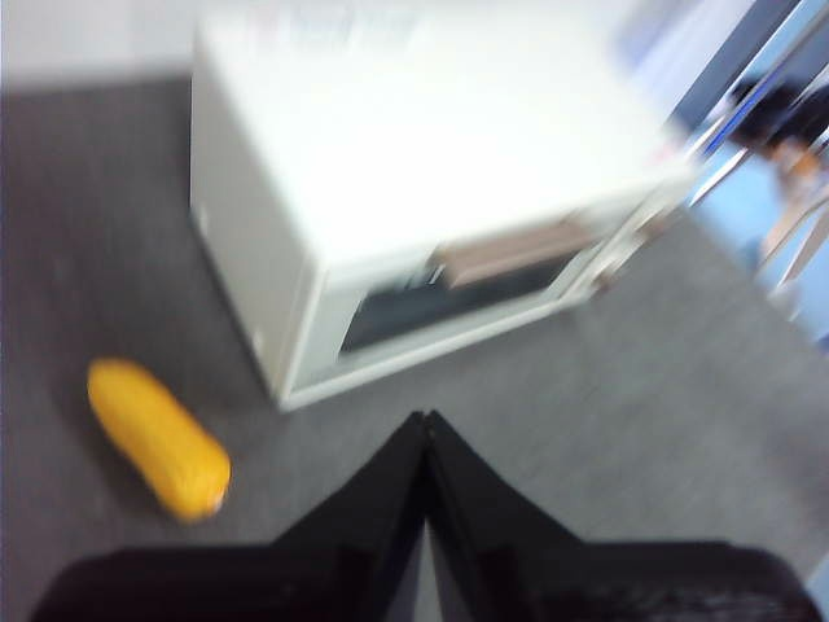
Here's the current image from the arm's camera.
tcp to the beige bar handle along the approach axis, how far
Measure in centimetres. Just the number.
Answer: 27.5
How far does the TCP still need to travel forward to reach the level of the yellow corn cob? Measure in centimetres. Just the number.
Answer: 23.5
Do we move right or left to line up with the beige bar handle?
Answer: right
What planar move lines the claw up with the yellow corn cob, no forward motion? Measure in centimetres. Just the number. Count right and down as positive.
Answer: [-16.5, 16.6]
